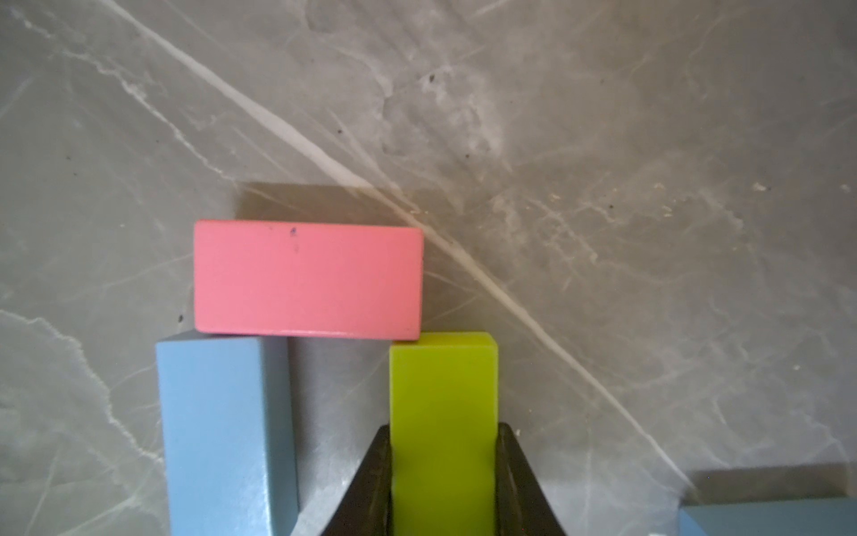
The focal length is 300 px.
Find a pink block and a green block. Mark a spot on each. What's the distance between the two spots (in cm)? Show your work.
Pink block: pixel (308, 278), depth ≈ 8.0 cm
Green block: pixel (442, 384), depth ≈ 7.9 cm
Difference in the image plane ≈ 4.4 cm
Depth difference = 8.0 - 7.9 = 0.1 cm
Total distance = √(difference in the image plane² + depth difference²) = √(4.4² + 0.1²) = 4.4 cm
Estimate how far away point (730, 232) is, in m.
0.098
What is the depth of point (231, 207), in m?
0.093
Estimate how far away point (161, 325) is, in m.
0.094
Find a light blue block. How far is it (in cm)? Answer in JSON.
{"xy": [222, 432], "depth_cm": 8.3}
